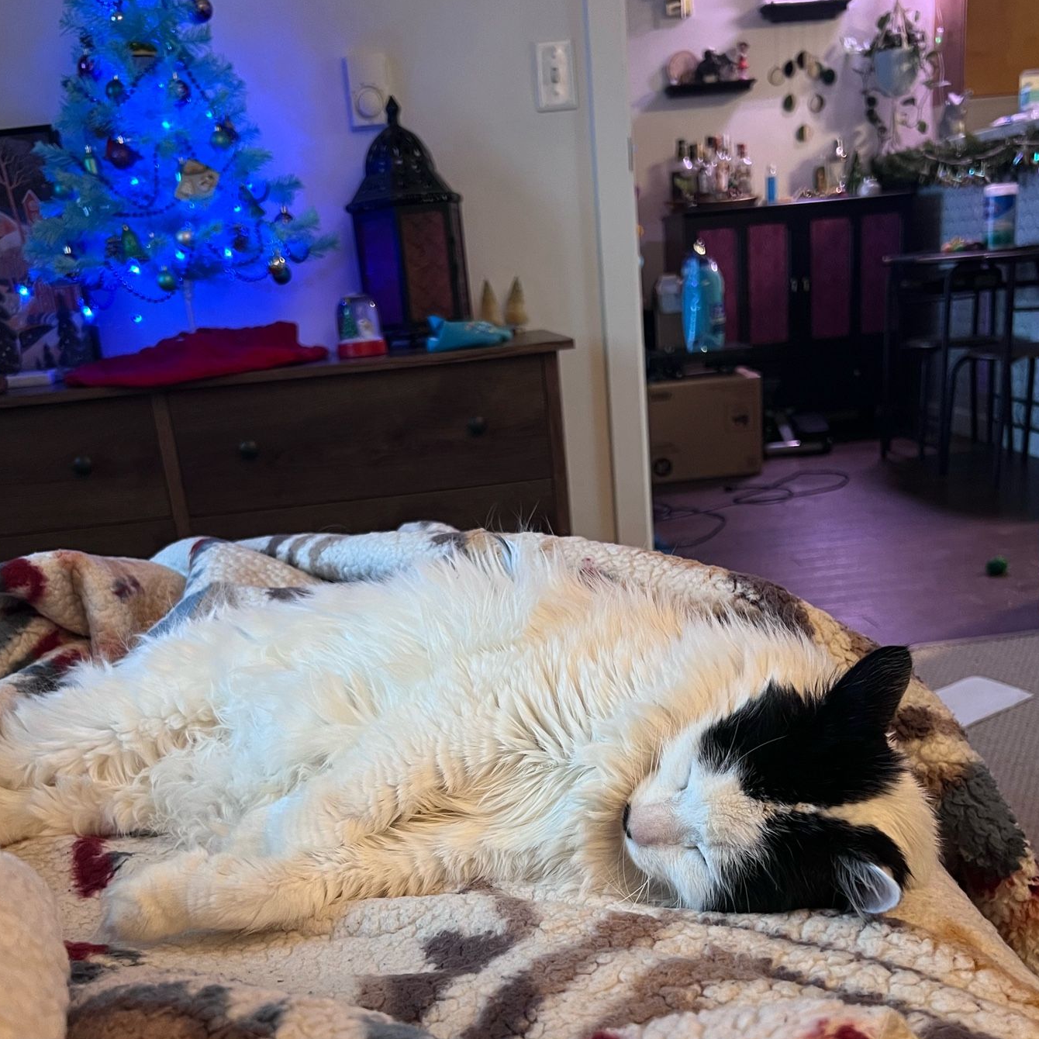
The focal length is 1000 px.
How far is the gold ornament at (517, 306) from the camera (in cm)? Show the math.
Edges: (513, 279), (522, 329)
Real span ≈ 14.7 cm
Span in the image = sqrt((522 - 513)^2 + (329 - 279)^2) = 51 px
Depth = focal length * real span / span in the image = 1000 * 14.7 / 51 = 288.2 cm
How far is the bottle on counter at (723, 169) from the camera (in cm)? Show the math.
Edges: (724, 136), (719, 196)
Real span ≈ 34.7 cm
Span in the image = sqrt((724 - 719)^2 + (196 - 136)^2) = 60 px
Depth = focal length * real span / span in the image = 1000 * 34.7 / 60 = 578.3 cm
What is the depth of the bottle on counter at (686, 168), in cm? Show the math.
Edges: (684, 139), (684, 205)
Real span ≈ 37.3 cm
Span in the image = 205 - 139 = 66 px
Depth = focal length * real span / span in the image = 1000 * 37.3 / 66 = 565.2 cm
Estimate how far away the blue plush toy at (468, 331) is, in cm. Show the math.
Edges: (429, 331), (512, 336)
Real span ≈ 21.2 cm
Span in the image = sqrt((512 - 429)^2 + (336 - 331)^2) = 83 px
Depth = focal length * real span / span in the image = 1000 * 21.2 / 83 = 255.4 cm
